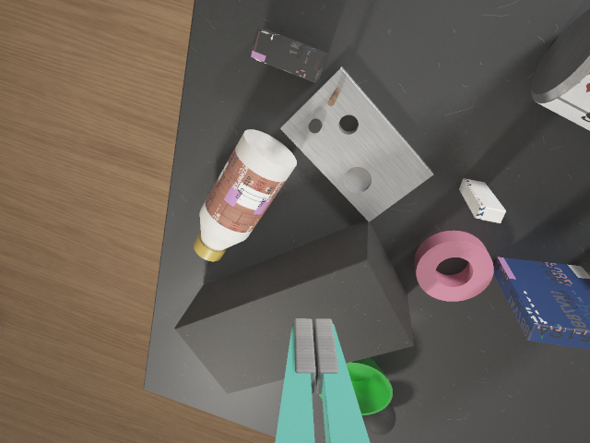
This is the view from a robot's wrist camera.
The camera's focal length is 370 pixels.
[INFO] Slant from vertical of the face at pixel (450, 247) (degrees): 90
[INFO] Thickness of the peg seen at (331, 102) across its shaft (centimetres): 0.4
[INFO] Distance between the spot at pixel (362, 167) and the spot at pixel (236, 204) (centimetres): 11.1
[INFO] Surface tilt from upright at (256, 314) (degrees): 90
